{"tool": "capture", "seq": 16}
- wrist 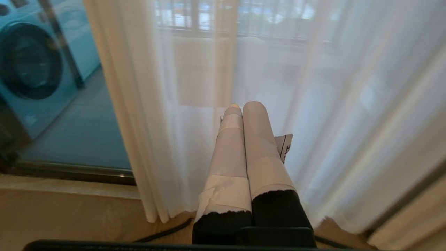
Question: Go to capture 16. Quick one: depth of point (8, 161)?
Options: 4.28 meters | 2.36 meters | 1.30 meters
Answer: 1.30 meters

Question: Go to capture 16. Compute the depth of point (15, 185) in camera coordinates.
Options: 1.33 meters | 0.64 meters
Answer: 1.33 meters

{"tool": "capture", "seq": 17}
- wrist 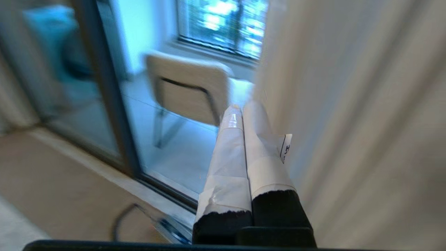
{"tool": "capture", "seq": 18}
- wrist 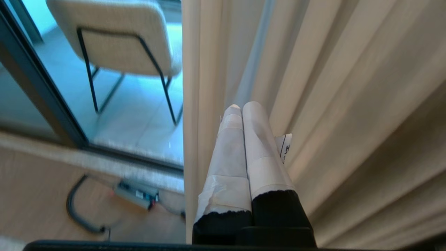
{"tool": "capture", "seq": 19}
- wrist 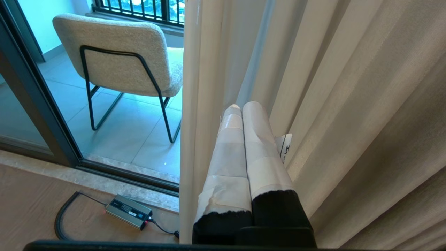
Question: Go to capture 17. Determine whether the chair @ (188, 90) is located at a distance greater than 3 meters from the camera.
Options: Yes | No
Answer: No

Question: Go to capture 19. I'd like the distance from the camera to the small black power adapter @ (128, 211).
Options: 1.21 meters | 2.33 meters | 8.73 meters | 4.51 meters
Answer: 1.21 meters

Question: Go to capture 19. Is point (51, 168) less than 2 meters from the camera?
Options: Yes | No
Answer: Yes

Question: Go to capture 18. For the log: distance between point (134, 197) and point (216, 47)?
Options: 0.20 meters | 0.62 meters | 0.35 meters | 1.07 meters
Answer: 1.07 meters

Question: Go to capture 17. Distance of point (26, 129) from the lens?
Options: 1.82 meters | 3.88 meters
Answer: 1.82 meters

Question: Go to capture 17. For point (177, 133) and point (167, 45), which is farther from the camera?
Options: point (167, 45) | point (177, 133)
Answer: point (167, 45)

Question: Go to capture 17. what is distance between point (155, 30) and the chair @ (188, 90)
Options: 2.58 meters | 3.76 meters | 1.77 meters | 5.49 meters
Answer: 1.77 meters

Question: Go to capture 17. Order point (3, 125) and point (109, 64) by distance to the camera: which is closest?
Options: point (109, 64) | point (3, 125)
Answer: point (109, 64)

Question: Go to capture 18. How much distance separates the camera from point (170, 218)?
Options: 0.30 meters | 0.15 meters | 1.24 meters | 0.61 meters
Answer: 1.24 meters

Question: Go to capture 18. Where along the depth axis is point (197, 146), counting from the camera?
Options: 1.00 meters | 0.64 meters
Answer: 0.64 meters

